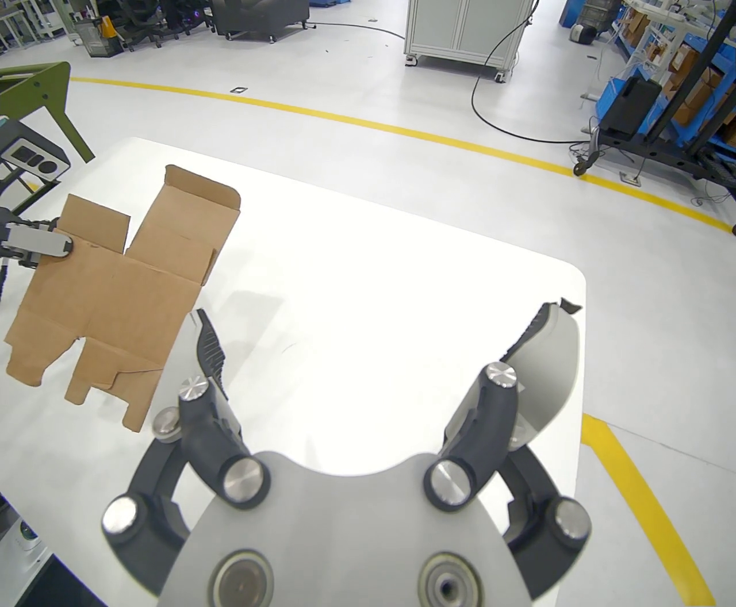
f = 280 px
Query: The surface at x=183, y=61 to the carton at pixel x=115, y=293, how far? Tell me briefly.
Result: Estimated: 3370 mm.
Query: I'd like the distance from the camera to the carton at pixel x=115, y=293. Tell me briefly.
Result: Close to 252 mm.
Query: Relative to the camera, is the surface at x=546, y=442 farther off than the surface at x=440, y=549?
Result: yep
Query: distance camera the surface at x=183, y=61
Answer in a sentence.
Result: The surface at x=183, y=61 sits about 2456 mm away.
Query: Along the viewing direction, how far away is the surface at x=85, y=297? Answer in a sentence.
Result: The camera is 248 mm from the surface at x=85, y=297.
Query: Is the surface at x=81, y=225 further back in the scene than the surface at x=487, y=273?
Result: nope
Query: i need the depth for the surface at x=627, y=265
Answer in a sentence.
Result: I'd say 1172 mm.
